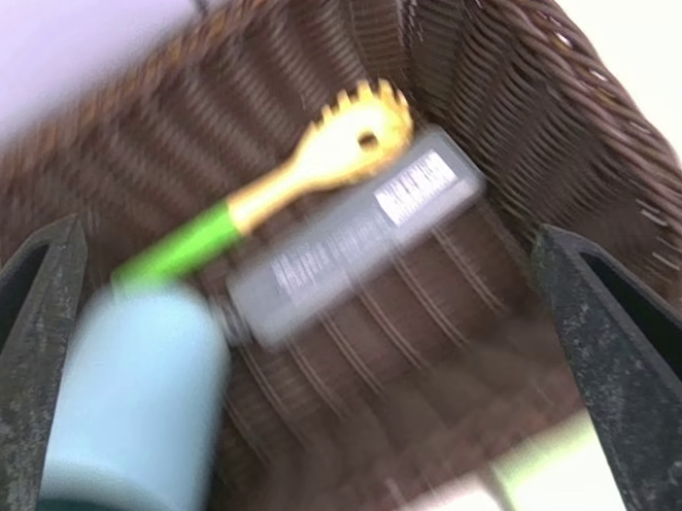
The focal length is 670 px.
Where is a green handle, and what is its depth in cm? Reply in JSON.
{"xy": [299, 179], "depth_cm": 32.5}
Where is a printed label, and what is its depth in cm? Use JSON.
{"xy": [417, 188], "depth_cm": 30.2}
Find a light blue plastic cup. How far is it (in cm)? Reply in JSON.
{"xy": [133, 437], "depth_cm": 23.5}
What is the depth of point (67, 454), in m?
0.23
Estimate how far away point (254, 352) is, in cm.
33.2
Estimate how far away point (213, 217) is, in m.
0.34
